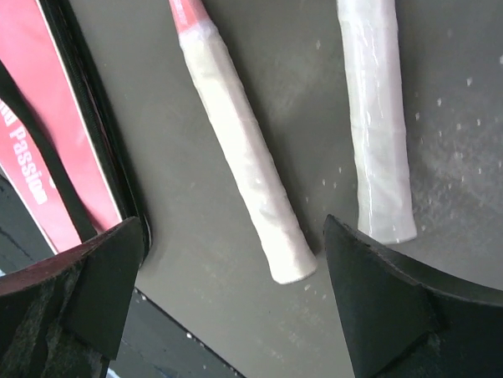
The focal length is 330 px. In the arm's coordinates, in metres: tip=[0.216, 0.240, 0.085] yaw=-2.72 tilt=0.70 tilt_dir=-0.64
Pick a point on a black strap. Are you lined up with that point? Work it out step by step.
Black strap: at (3, 85)
Where the gripper would land if lowered vertically: (268, 192)
Offset right in the image ≈ -0.229 m
Offset up in the image ≈ 0.060 m
Image right, in the arm's axes = (cos(yaw), sin(yaw)) = (cos(-2.72), sin(-2.72)) = (-0.912, -0.409)
Image up, in the arm's axes = (-sin(yaw), cos(yaw)) = (0.409, -0.912)
Move = offset right * image right + offset up * image up = -0.229 * (-0.912, -0.409) + 0.060 * (0.409, -0.912) = (0.233, 0.039) m
Target = tip + move = (0.216, 0.240) + (0.233, 0.039) = (0.449, 0.279) m
Distance to move = sqrt(0.233^2 + 0.039^2) = 0.236 m
Lined up (within 0.02 m)? 0.236 >= 0.02, so no
